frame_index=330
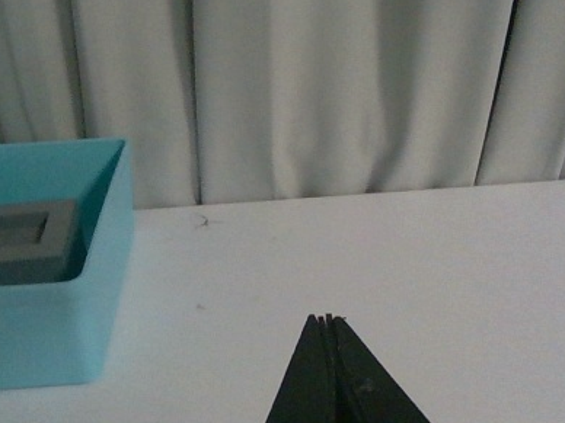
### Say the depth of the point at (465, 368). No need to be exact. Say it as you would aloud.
Forty-six centimetres

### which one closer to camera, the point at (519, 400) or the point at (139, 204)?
The point at (519, 400)

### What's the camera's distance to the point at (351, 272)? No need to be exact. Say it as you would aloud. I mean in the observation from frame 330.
Fifty-six centimetres

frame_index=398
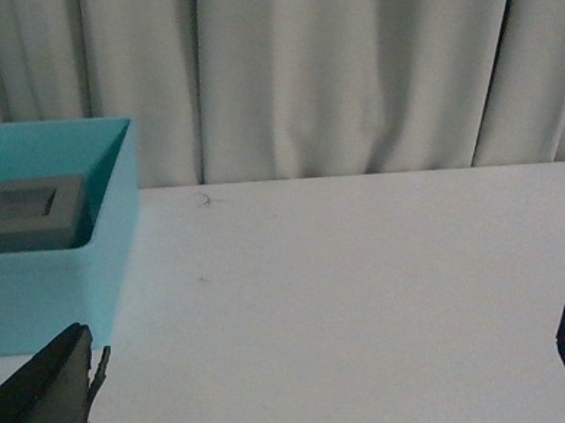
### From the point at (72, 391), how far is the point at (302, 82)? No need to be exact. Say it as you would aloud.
Fifty-six centimetres

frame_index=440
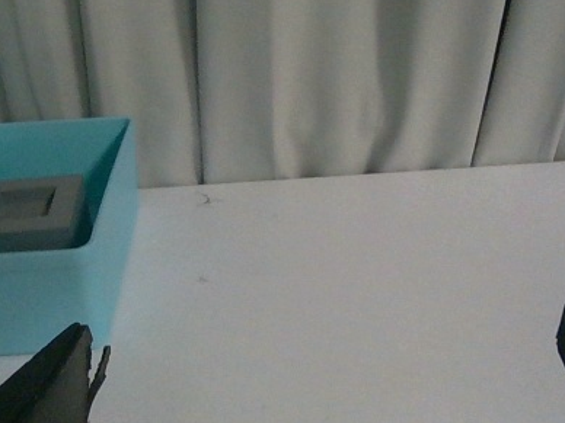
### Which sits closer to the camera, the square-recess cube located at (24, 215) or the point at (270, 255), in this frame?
The square-recess cube located at (24, 215)

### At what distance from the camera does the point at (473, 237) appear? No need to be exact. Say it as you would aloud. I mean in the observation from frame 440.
Fifty-eight centimetres

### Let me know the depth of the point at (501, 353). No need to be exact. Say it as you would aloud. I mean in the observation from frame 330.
Forty-seven centimetres

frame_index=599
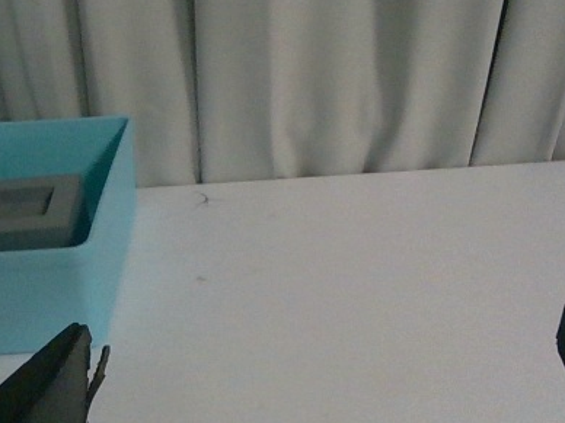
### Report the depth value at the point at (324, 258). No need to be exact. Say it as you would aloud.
Fifty-six centimetres

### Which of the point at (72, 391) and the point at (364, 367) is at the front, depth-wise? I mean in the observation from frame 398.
The point at (72, 391)

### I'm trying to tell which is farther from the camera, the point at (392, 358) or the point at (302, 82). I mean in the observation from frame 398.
The point at (302, 82)

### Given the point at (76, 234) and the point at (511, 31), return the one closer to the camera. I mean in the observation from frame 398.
The point at (76, 234)

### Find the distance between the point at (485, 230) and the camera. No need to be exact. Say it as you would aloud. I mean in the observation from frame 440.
Sixty centimetres

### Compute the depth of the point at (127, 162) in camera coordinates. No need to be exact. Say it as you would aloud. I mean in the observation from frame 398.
Fifty-four centimetres

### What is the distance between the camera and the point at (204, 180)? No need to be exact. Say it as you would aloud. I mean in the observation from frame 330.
Sixty-five centimetres

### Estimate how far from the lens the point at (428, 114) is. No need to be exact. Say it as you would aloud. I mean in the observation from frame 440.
Sixty-six centimetres

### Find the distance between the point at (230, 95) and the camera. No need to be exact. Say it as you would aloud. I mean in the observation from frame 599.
Sixty-one centimetres

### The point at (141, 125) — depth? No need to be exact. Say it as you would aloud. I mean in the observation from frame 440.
Sixty-two centimetres

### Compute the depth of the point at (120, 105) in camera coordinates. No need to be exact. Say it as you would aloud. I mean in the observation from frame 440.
Sixty centimetres

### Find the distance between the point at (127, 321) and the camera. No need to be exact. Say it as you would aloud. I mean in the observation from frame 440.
Forty-eight centimetres

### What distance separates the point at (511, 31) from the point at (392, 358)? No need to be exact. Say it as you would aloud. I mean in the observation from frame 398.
Thirty-seven centimetres

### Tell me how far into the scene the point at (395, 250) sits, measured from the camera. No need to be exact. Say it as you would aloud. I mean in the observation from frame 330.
Fifty-eight centimetres

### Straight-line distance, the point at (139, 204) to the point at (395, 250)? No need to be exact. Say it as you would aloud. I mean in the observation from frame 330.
Twenty-eight centimetres

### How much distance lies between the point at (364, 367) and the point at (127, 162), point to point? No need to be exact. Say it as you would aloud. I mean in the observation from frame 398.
Twenty-eight centimetres

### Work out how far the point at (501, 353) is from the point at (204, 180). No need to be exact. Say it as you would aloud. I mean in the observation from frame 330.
Thirty-five centimetres

